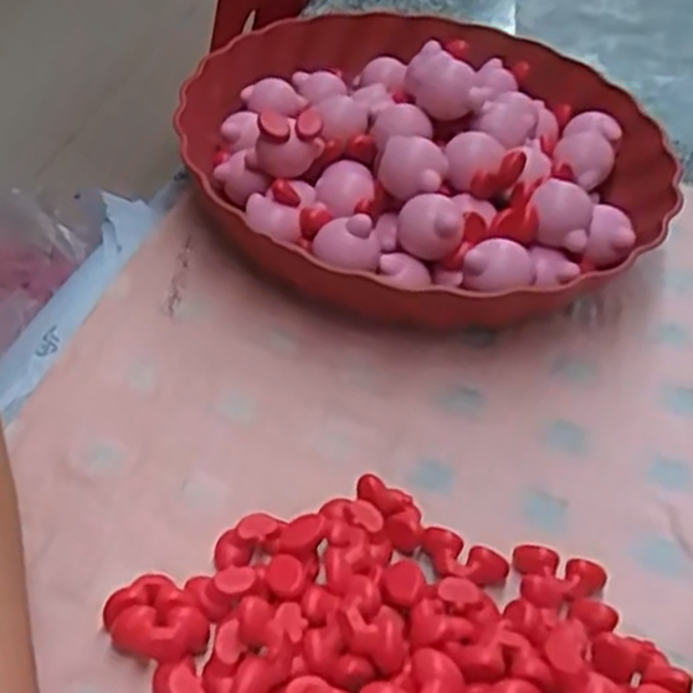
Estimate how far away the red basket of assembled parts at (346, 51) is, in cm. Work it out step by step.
Endpoints: (173, 118), (681, 207)
Actual size ≈ 26.8 cm
Apparent size = √((681 - 173)² + (207 - 118)²) = 516 px
Focal length ≈ 910 px
Distance = focal length · actual size / apparent size = 910 · 26.8 / 516 = 47.3 cm
